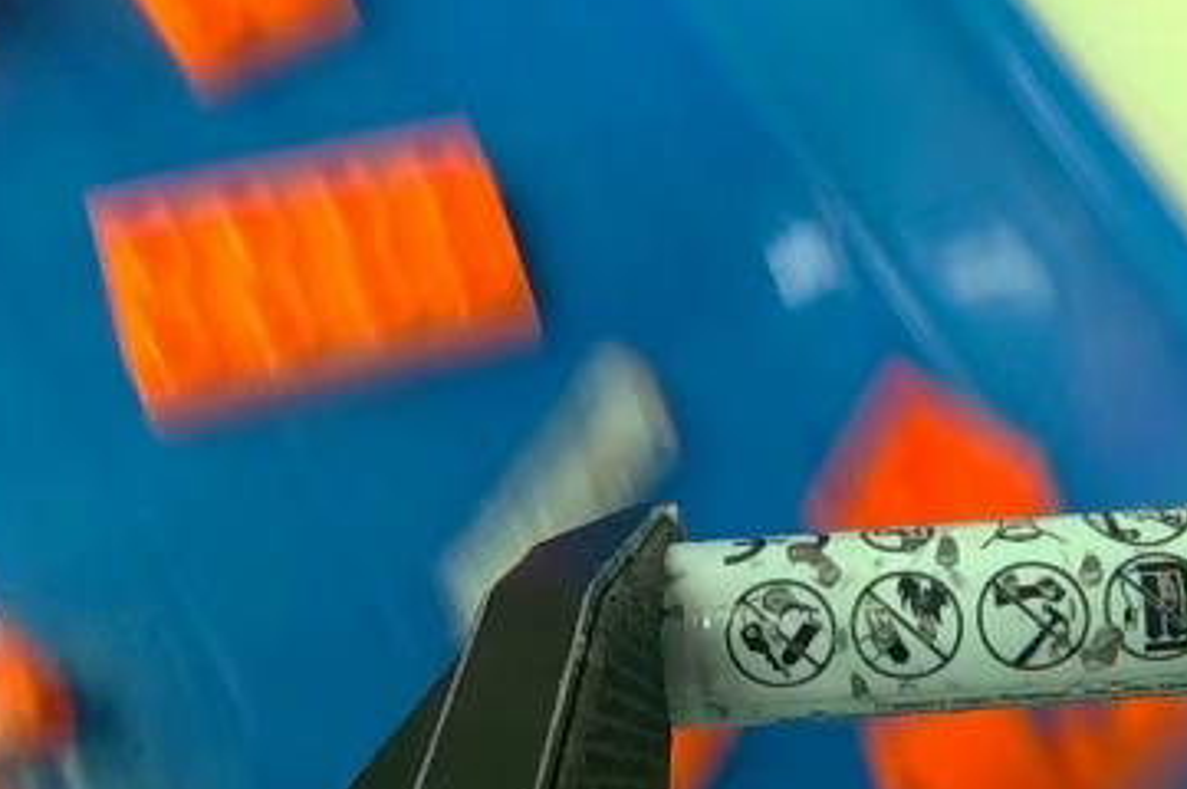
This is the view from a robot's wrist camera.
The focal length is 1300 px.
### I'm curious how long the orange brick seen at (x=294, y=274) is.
My estimate is 2.4 inches.

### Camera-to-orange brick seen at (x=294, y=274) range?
7.9 inches, roughly.

